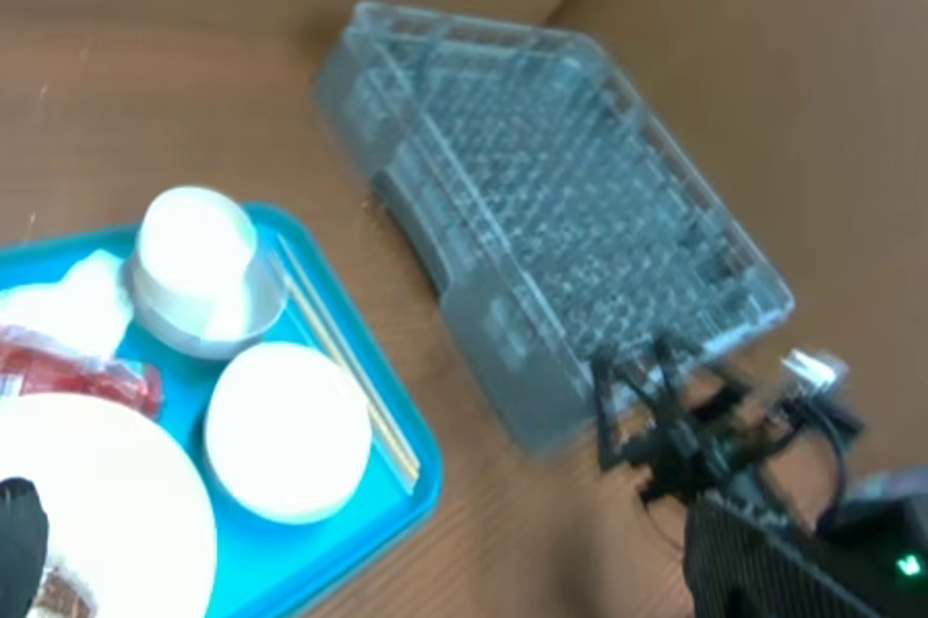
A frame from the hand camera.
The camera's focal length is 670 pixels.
Looking at this image, would you say the gripper sits to the right of the teal tray at x=286, y=563?
A: Yes
B: No
A
In the picture, would the round white plate at x=110, y=470 be moved right or left to get to the teal tray at x=286, y=563?
A: left
B: right
B
